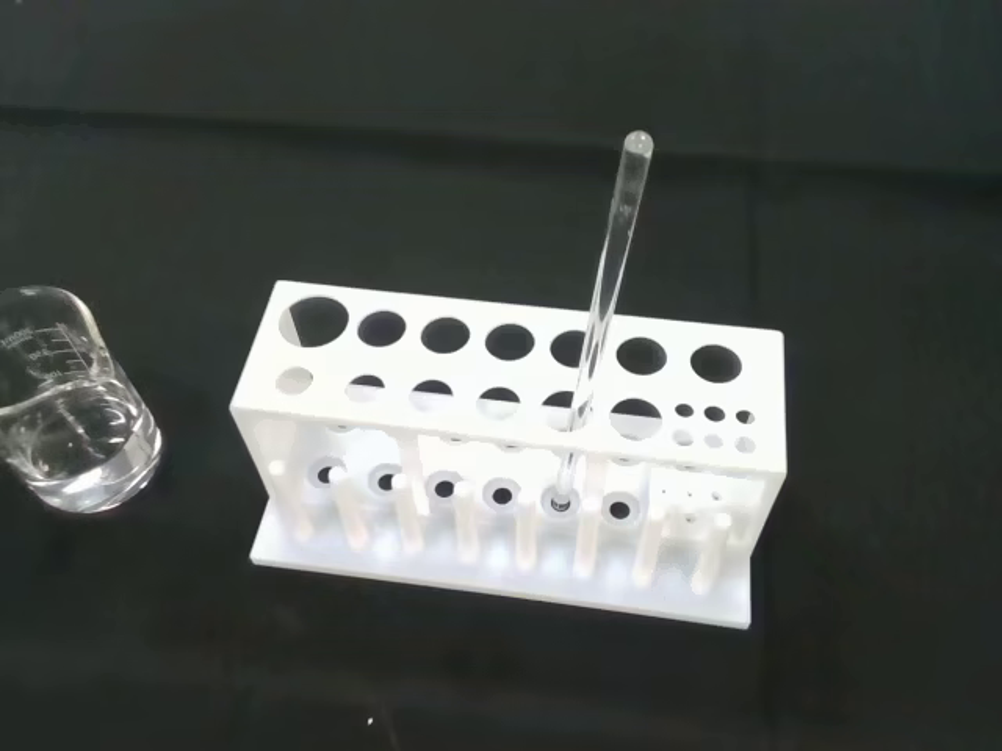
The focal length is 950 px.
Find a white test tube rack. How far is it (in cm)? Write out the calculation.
Pixel: (426, 402)
Edge pixels: (239, 427), (781, 481)
Size in the image = √((781 − 239)² + (481 − 427)²) = 545 px
Physical size ≈ 22.6 cm
Depth = focal length × physical size ÷ size in the image = 950 × 22.6 ÷ 545 = 39.4 cm
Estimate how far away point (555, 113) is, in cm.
63.6
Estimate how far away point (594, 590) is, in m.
0.436
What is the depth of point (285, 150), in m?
0.617
